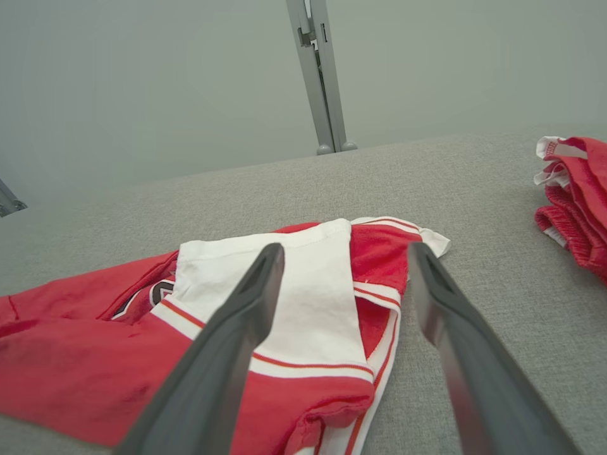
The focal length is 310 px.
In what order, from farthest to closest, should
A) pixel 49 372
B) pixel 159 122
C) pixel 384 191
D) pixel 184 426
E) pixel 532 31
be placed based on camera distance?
pixel 159 122 > pixel 532 31 > pixel 384 191 > pixel 49 372 > pixel 184 426

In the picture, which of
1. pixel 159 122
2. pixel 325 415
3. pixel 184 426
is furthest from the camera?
pixel 159 122

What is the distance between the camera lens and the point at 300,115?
2.546ft

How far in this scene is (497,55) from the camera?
0.63 metres

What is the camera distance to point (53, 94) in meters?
0.81

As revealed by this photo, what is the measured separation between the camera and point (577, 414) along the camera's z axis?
14.4cm

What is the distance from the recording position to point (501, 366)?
2.40 inches

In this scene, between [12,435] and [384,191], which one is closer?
[12,435]

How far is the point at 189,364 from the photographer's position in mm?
67

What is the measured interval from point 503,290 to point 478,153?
219 mm

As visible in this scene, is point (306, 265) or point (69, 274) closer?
point (306, 265)

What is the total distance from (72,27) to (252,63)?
0.40 m

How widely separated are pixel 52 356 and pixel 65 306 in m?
0.07

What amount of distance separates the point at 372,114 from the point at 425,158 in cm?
41.0

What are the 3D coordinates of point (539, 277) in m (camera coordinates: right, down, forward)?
(0.168, 0.036, 0.206)

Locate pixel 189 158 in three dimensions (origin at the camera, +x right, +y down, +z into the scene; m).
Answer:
(-0.307, -0.188, 0.879)

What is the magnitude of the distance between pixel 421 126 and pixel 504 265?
609 mm

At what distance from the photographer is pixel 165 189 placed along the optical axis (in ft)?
1.56

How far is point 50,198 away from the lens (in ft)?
3.31

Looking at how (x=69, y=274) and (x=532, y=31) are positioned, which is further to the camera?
(x=532, y=31)

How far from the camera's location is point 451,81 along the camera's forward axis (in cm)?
67.4

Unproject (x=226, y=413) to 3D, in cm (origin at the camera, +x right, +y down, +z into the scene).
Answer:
(-1.5, 3.8, 6.4)

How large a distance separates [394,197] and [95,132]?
2.841ft
